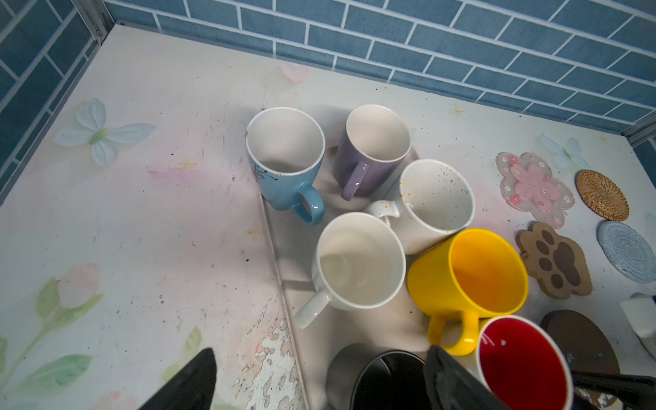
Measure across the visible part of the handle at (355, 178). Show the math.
Physical span ≈ 4.7 cm
Edge pixels: (344, 198), (364, 163)
Span in the image = √((364 - 344)² + (198 - 163)²) = 40 px
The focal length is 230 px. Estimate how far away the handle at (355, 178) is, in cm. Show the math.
Distance = focal length · physical span / span in the image = 230 · 4.7 / 40 = 27.0 cm
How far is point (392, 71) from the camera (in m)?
0.49
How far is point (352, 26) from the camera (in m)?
0.42
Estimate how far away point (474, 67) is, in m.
0.47
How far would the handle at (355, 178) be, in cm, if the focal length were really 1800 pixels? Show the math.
Distance = focal length · physical span / span in the image = 1800 · 4.7 / 40 = 211.5 cm
